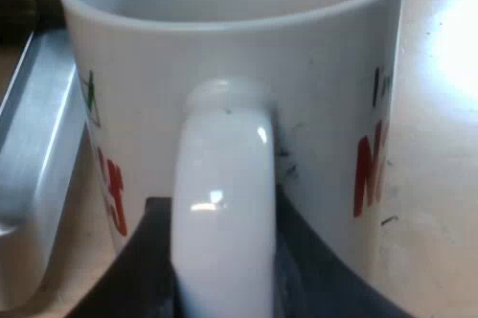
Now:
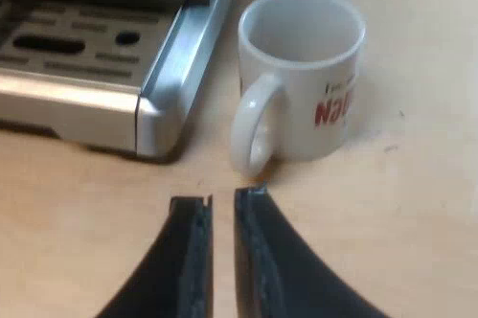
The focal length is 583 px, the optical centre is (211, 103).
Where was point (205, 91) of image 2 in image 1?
[88, 162]
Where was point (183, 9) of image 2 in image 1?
[36, 35]
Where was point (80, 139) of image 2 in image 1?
out of view
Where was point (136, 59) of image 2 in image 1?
out of view
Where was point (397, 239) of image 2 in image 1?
out of view
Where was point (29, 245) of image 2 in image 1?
out of view
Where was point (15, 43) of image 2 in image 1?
out of view
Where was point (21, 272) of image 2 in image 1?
out of view
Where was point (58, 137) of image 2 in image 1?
out of view
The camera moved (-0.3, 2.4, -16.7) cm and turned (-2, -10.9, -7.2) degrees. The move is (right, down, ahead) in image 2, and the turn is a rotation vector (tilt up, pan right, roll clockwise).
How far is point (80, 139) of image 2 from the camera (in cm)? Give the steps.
Match in image 1: out of view, so can't triangulate
Depth by eye ≈ 41.4 cm
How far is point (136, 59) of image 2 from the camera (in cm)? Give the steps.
Match in image 1: out of view, so can't triangulate
Depth by eye ≈ 41.5 cm
